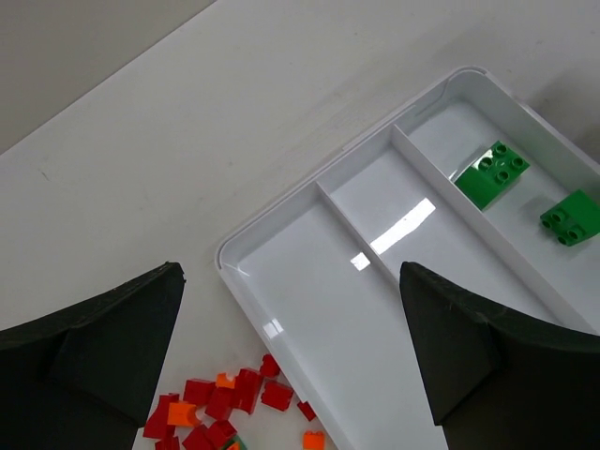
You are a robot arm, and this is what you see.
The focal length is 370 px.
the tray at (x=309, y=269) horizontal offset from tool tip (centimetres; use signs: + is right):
1.2
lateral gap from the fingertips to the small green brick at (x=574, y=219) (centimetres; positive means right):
20.0
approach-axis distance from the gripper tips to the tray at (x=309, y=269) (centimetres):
9.0
